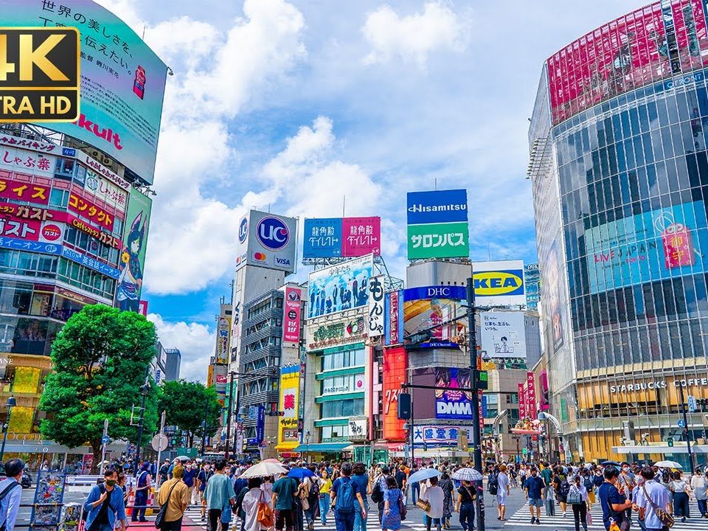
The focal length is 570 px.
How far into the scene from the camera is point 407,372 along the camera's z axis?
58.5 metres

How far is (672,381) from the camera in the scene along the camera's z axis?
48.9 meters

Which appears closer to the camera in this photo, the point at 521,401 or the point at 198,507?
the point at 198,507

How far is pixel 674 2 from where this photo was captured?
54556 millimetres

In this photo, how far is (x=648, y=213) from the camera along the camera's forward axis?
2084 inches

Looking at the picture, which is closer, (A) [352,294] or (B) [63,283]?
(B) [63,283]

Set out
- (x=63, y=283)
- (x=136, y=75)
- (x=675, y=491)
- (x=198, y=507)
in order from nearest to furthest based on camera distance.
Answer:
(x=675, y=491), (x=198, y=507), (x=63, y=283), (x=136, y=75)

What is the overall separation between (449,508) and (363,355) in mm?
47571

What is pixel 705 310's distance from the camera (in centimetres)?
4857

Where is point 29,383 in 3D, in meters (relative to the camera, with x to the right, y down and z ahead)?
(-25.30, 9.27, 45.69)

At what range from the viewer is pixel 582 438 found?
53867mm

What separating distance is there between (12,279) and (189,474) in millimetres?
33916

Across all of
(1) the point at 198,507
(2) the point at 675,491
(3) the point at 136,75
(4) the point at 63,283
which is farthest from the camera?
(3) the point at 136,75

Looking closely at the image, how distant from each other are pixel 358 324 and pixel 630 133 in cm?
3504

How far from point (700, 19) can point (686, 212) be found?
62.9ft

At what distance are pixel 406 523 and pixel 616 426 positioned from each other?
127ft

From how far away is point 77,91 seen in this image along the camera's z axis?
7.32 meters

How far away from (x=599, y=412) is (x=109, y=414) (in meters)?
42.0

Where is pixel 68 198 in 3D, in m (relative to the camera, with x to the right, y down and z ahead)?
(-24.66, -5.78, 50.51)

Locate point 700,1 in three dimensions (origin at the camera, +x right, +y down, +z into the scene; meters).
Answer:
(33.25, -25.30, 53.48)

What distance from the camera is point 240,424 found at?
258ft

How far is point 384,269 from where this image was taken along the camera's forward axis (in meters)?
67.5

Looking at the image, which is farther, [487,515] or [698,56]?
[698,56]
